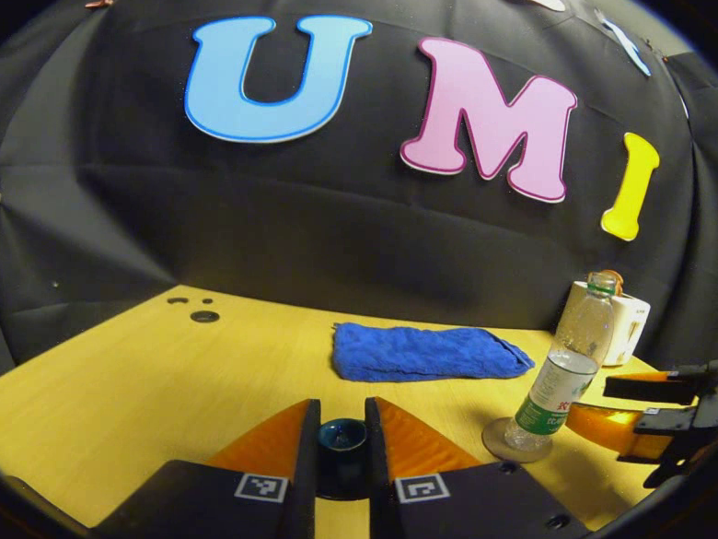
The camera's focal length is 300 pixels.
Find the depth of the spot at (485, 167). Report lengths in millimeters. roughly 156 mm
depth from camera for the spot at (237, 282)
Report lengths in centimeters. roughly 18.8 cm
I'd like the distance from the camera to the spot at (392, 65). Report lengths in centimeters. roughly 13.5 cm
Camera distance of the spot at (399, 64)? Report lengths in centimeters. roughly 13.5 cm
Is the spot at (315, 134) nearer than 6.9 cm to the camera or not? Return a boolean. false
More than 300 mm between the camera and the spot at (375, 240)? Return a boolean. false
